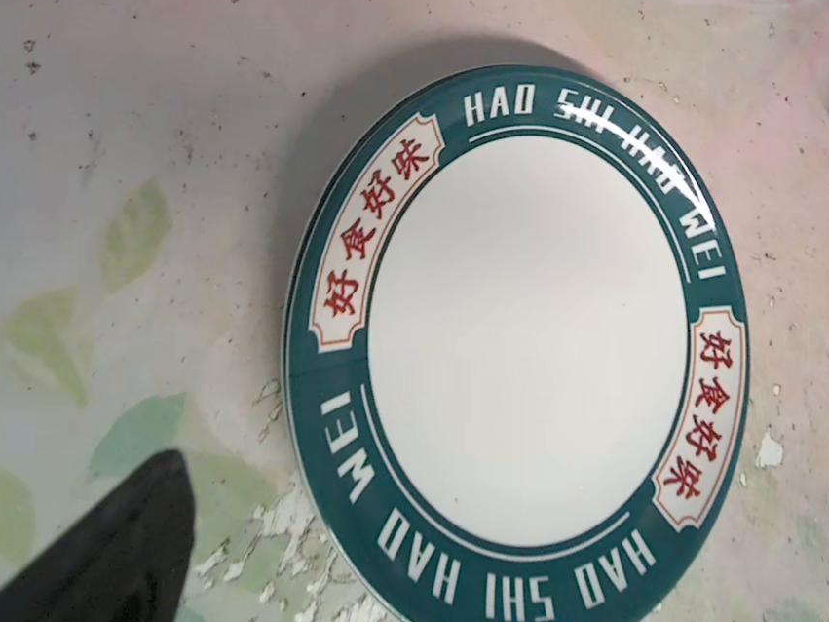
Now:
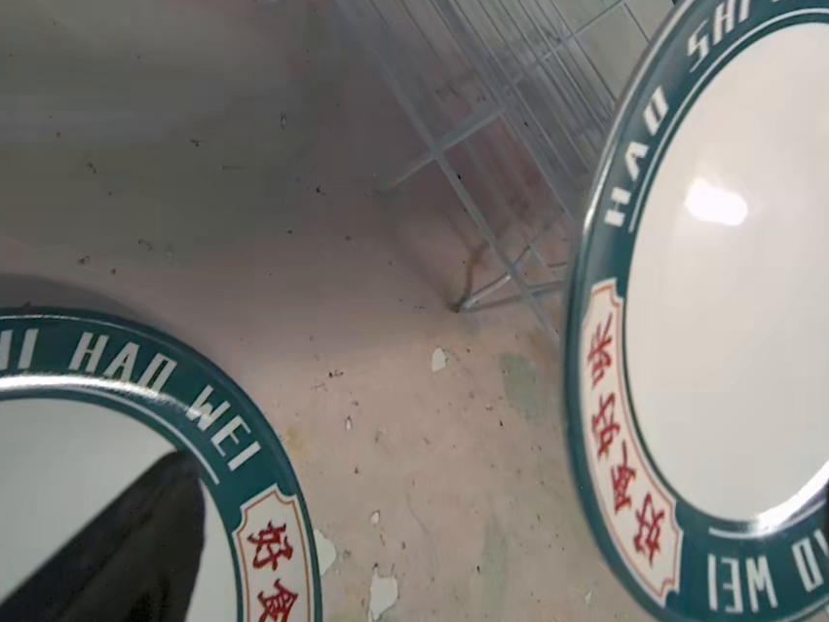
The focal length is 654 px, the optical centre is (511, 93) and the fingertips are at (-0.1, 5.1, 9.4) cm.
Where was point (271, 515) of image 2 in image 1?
[721, 327]
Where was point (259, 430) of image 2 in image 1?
[727, 259]
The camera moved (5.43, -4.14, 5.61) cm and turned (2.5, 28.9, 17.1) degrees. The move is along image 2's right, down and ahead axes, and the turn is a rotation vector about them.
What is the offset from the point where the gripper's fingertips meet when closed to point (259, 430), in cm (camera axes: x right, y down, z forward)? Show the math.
Same point in image 1: (727, 259)
Lens distortion: small
With the camera's turn undone = (727, 259) rotated by (-2.5, -28.9, -17.1) degrees = (436, 261)
Disparity in x = 436 - 259 = 177 px
Pixels from centre = 436 - 511 = -75 px
Depth = (focal length * move right - pixels from centre * move ahead) / disparity = (654 * 5.43 - (-75) * 5.61) / 177 = (3551.22 - (-420.75)) / 177 = 3971.97 / 177 = 22.4 cm
Right of the camera ~ -8.6 cm
Down from the camera ~ 10.7 cm
From the fingertips = (right, down, depth) - fingertips = (-8.6, 10.7, 22.4) - (-0.1, 5.1, 9.4) = (-8.5, 5.6, 13.0) cm
Between the fingers? no
